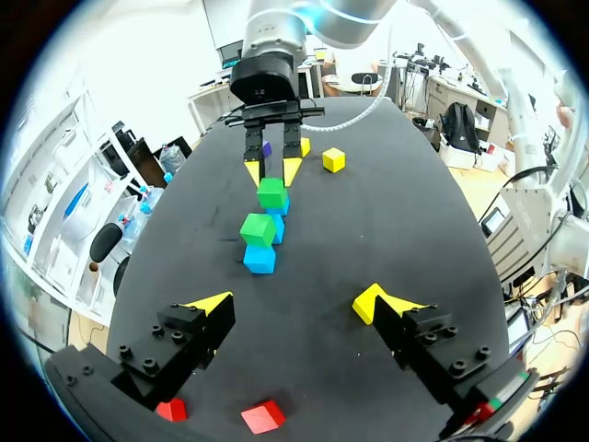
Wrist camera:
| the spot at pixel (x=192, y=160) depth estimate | 48.0 cm |
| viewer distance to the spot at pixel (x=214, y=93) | 254.7 cm |
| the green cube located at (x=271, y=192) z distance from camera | 22.9 cm |
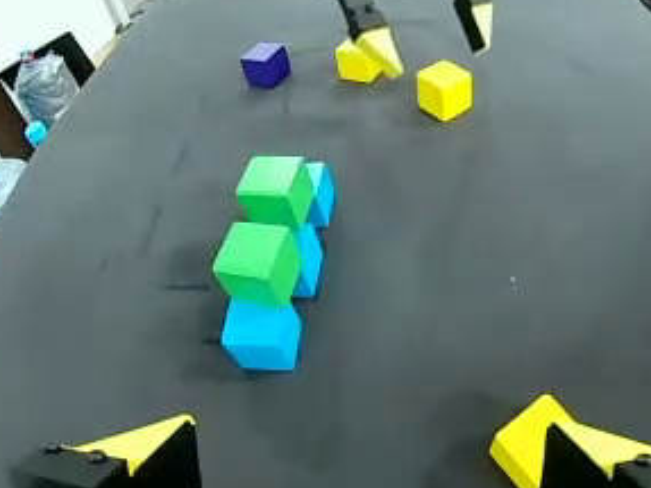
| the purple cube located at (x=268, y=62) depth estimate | 39.5 cm |
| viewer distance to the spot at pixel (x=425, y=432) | 20.9 cm |
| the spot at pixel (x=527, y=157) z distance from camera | 30.2 cm |
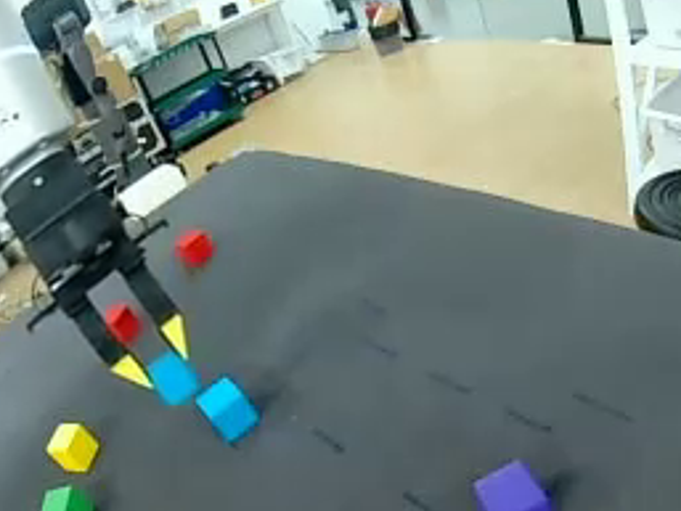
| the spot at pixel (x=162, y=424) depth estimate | 44.3 cm |
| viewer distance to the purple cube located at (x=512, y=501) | 24.8 cm |
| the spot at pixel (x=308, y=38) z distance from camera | 507.3 cm |
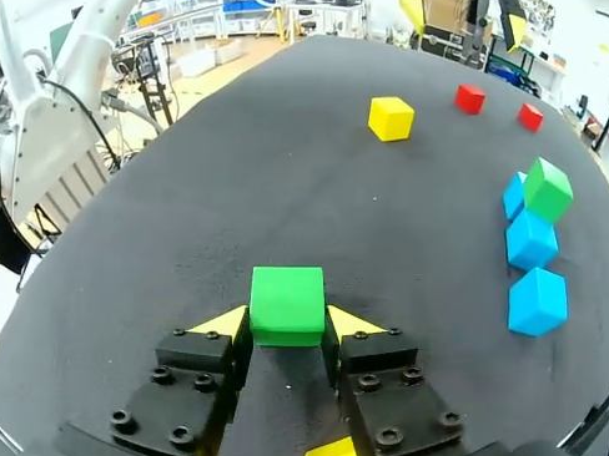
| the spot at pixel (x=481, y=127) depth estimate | 25.4 cm |
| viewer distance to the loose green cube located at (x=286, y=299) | 10.4 cm |
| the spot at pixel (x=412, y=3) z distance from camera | 15.3 cm |
